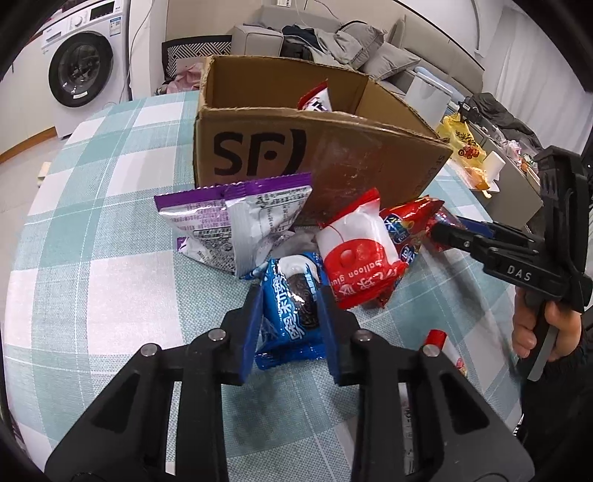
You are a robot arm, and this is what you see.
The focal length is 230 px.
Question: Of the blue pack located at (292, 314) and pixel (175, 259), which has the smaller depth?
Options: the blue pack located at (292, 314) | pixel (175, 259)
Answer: the blue pack located at (292, 314)

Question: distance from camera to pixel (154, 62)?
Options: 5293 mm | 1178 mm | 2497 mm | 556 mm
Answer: 1178 mm

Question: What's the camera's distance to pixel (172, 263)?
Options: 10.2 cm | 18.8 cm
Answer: 18.8 cm

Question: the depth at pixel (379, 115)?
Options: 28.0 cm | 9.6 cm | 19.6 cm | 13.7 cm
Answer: 28.0 cm

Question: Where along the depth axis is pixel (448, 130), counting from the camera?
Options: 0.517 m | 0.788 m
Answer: 0.788 m

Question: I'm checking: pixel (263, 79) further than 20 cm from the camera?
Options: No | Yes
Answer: Yes

